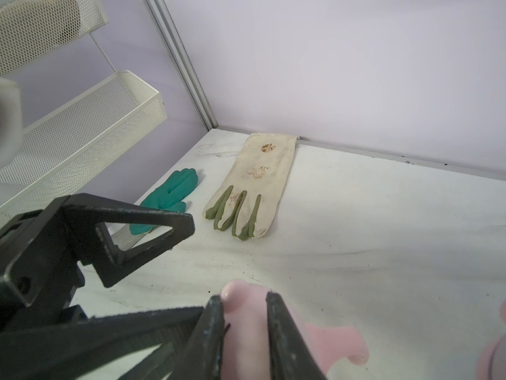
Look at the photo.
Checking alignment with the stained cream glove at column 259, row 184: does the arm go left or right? Right.
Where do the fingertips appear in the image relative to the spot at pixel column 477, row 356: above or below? Above.
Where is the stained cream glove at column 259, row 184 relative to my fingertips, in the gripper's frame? Right 2.7 cm, down 9.2 cm and forward 30.3 cm.
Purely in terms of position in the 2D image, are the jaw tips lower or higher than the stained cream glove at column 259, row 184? Lower.
